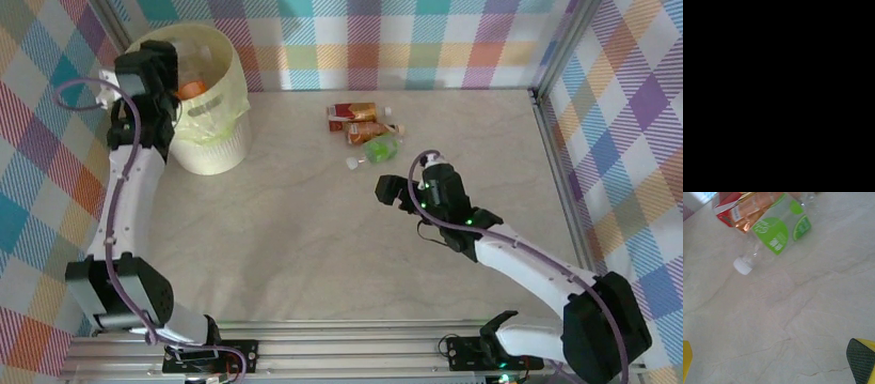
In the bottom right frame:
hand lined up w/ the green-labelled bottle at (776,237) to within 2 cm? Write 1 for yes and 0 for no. 0
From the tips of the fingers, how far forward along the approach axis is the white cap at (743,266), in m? About 0.189 m.
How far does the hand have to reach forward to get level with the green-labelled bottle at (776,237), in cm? Estimated 17.4 cm.
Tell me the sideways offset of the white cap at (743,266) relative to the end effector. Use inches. Around 1.6 in left.
